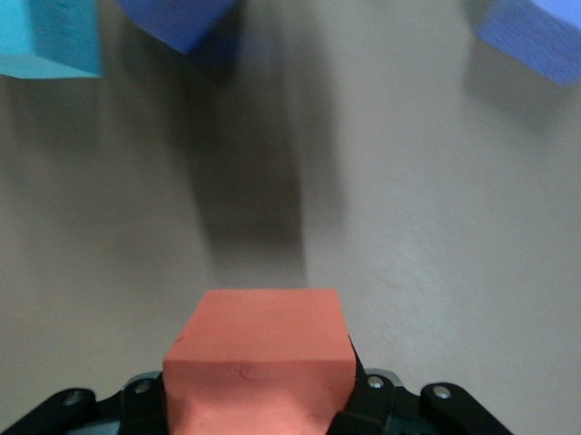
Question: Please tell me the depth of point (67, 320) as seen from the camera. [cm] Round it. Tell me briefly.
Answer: In camera coordinates, point (67, 320) has a depth of 28 cm.

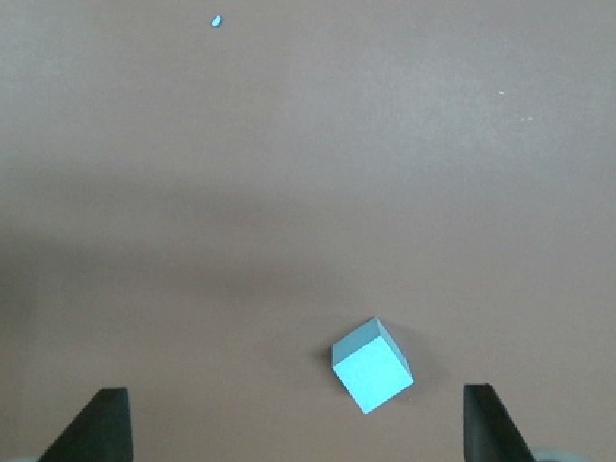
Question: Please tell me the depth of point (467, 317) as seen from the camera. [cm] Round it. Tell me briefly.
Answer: In camera coordinates, point (467, 317) has a depth of 61 cm.

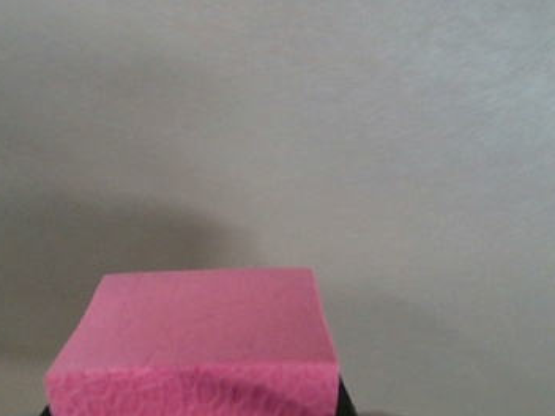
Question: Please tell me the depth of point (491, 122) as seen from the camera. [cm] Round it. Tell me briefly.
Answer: In camera coordinates, point (491, 122) has a depth of 22 cm.

